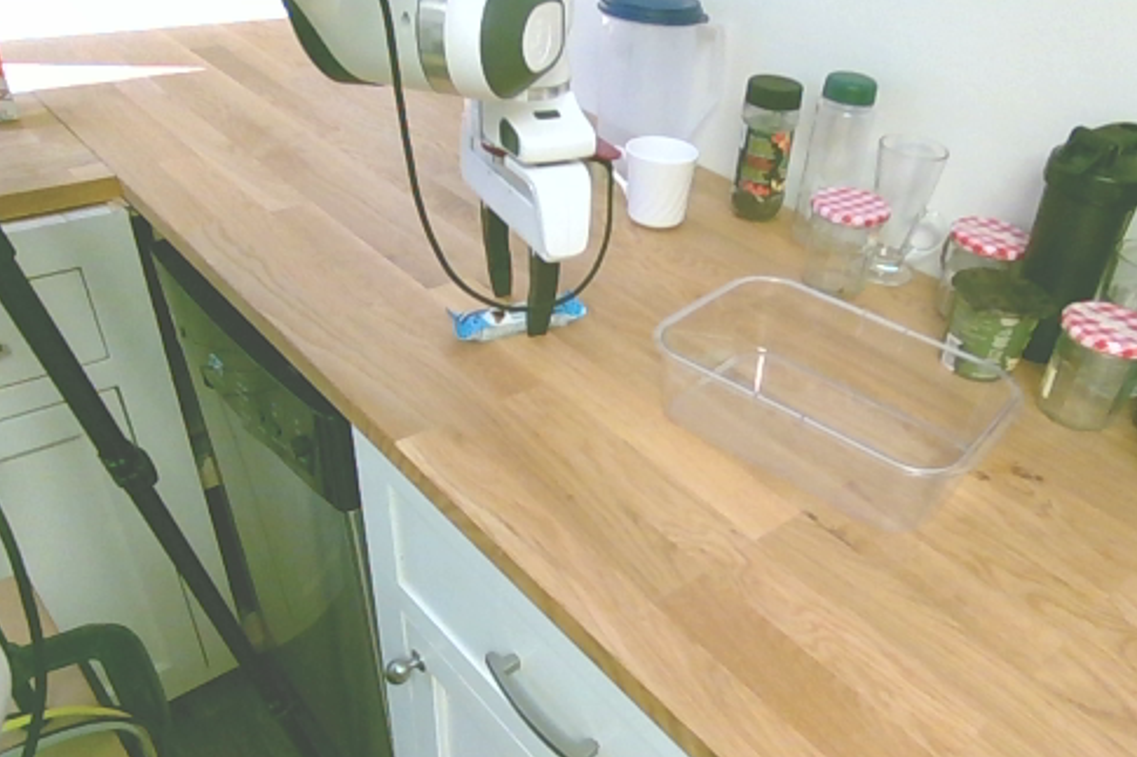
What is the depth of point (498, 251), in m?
0.875
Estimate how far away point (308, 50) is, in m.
0.641
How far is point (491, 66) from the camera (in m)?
0.616
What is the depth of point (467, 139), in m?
0.835
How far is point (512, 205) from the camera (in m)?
0.780
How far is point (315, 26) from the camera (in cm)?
62.2
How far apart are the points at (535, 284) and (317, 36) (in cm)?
25.5
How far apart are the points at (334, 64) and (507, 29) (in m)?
0.136
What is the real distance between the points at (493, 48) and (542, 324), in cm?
27.7
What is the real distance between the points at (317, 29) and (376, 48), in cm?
4.1
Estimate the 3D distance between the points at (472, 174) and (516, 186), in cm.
10.2
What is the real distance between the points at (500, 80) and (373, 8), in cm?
9.3
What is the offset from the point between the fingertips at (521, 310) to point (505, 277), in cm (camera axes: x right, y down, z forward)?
-1.9, -3.5, 1.8
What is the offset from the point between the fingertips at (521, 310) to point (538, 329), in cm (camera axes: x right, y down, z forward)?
2.1, 2.3, -3.8
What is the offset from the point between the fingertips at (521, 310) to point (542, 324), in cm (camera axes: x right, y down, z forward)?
2.5, 1.9, -3.9
